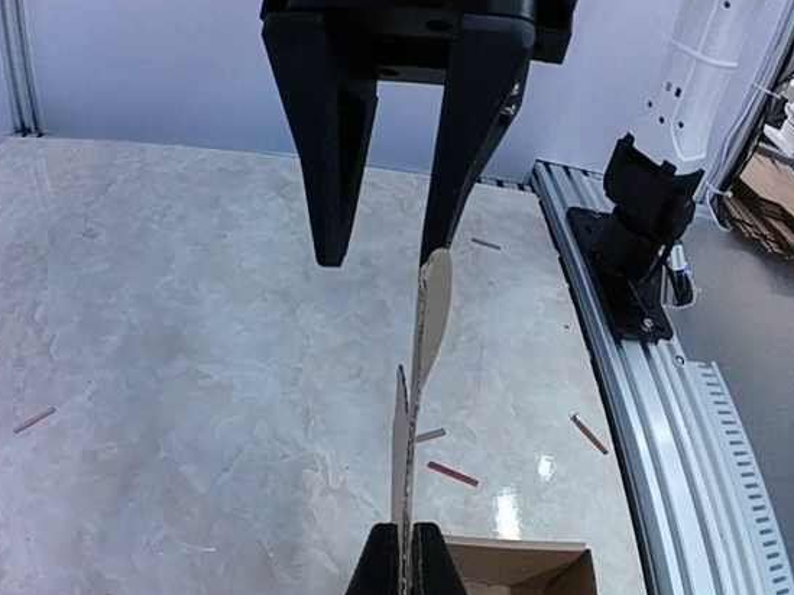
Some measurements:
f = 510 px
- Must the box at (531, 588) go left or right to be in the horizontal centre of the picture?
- Left
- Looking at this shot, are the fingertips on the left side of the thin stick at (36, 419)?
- No
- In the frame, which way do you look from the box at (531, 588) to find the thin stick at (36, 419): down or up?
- Up
